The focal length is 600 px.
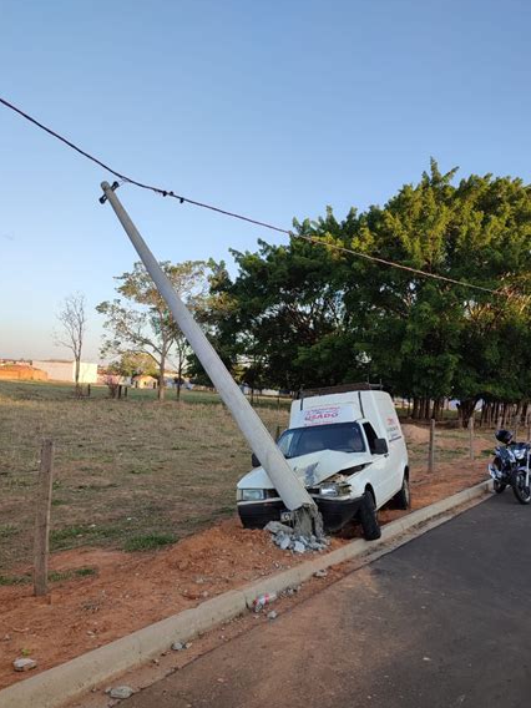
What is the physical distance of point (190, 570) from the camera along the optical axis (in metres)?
6.06

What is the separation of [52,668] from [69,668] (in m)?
0.10

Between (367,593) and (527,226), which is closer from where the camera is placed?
(367,593)

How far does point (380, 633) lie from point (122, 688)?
208cm

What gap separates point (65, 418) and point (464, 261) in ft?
69.8

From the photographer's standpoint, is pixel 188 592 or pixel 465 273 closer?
pixel 188 592

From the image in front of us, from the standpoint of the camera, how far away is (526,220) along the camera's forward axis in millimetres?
33713

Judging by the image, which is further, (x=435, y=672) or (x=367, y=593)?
(x=367, y=593)

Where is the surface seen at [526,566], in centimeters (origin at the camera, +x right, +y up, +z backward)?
(300, -244, -679)

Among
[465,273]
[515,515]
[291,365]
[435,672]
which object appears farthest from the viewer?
[291,365]

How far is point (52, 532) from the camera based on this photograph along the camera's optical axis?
8411 mm

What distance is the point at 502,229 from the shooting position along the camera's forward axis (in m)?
31.5

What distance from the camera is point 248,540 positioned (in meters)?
6.96

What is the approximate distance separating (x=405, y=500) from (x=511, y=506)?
7.40ft

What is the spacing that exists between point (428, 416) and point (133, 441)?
25.1m

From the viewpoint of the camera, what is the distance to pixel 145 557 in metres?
6.95

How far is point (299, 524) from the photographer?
7.16 m

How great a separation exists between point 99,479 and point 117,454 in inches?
155

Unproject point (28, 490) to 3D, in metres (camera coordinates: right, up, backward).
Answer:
(-4.52, -2.60, -11.32)

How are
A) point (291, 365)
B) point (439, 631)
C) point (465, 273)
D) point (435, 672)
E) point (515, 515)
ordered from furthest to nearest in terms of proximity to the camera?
point (291, 365)
point (465, 273)
point (515, 515)
point (439, 631)
point (435, 672)

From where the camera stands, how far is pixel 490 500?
11.5 m

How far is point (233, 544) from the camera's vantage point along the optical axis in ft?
22.4

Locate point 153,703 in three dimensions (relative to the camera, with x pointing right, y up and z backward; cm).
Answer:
(-70, -218, -368)
